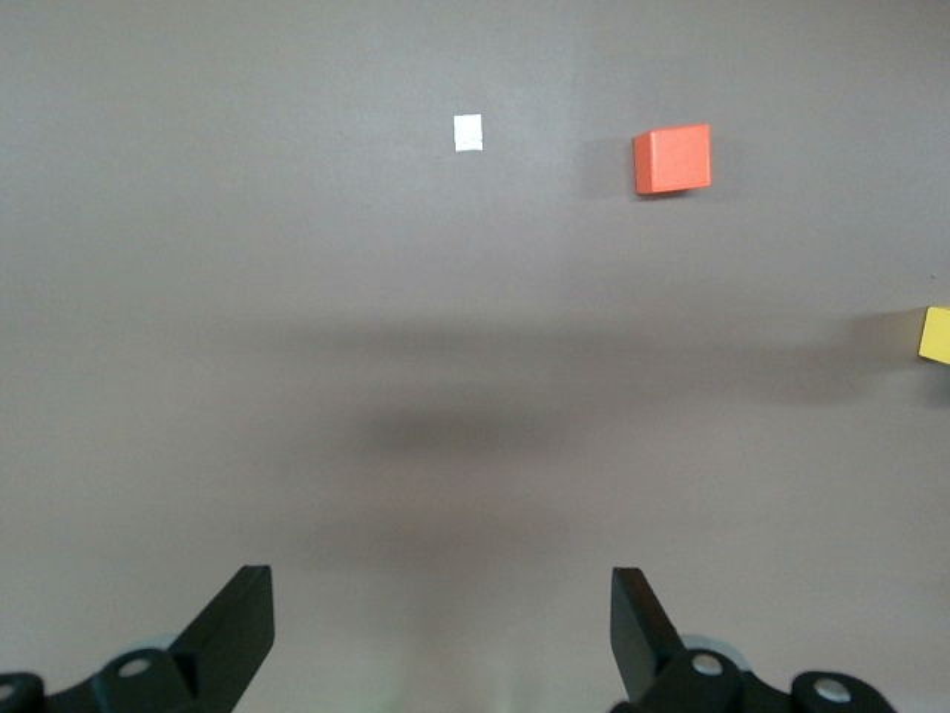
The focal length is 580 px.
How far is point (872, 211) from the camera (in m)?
0.530
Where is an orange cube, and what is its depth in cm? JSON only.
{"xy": [673, 159], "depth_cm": 46.8}
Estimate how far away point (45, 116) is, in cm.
49.1
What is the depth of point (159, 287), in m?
0.532
